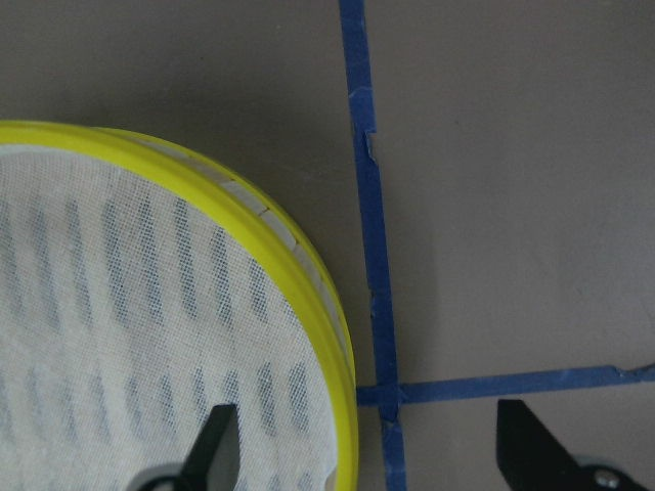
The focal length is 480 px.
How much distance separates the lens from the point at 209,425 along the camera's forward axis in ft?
0.43

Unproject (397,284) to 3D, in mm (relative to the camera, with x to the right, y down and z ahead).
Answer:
(30, 17, 210)

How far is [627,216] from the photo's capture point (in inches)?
7.94

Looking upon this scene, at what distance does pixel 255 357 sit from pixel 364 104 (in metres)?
0.11

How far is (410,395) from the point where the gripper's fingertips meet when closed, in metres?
0.07

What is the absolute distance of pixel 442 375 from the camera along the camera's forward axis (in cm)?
21.7

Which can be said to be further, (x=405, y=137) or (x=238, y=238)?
(x=405, y=137)

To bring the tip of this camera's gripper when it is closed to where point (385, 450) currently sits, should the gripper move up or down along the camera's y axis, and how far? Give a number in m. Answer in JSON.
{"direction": "down", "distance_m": 0.039}

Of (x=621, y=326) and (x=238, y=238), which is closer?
(x=238, y=238)

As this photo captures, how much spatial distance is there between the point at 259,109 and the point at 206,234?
5.8 cm

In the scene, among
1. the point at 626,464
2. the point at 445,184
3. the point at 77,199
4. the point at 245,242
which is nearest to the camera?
the point at 245,242

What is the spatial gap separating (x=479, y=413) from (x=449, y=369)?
0.03m

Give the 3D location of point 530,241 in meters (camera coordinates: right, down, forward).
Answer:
(0.086, -0.002, 0.205)

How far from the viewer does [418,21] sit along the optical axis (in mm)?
190

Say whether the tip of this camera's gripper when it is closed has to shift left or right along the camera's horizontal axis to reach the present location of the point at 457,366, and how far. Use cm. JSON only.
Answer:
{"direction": "right", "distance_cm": 4.6}

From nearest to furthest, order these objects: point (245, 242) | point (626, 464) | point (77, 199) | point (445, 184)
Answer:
1. point (245, 242)
2. point (77, 199)
3. point (445, 184)
4. point (626, 464)

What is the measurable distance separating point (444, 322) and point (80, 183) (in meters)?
0.16

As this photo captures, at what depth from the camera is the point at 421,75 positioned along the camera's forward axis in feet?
0.64

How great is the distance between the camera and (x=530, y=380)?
21.6 cm

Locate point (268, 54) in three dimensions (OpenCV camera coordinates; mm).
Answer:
(-25, -78, 194)

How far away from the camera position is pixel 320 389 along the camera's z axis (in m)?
0.19

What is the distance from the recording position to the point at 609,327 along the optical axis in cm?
21.1

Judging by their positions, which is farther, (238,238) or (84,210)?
(84,210)

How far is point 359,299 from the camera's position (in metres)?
0.21

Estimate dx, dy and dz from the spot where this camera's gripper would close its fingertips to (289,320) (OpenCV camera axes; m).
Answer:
(-0.028, -0.028, 0.025)

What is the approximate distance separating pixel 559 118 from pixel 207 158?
145mm

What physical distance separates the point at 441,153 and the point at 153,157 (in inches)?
4.51
